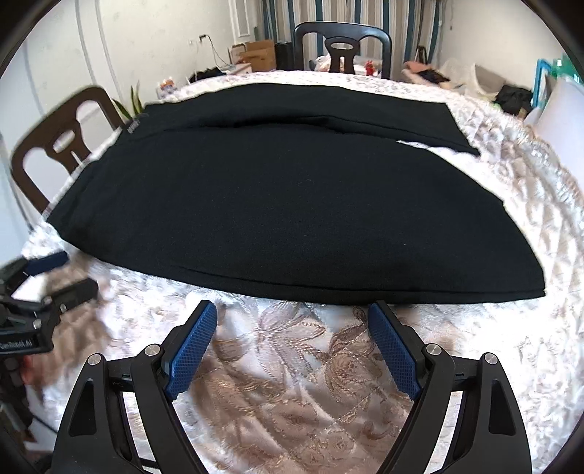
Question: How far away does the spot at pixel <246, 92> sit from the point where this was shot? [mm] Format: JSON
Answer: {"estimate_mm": 301}

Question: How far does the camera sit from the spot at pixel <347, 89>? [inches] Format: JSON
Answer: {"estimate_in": 11.8}

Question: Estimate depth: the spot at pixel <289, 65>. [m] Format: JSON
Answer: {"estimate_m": 2.835}

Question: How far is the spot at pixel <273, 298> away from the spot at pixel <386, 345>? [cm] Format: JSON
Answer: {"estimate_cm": 6.6}

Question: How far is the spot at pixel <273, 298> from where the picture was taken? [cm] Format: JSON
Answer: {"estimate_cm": 12.4}

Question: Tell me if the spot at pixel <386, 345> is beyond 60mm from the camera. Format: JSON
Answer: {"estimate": true}

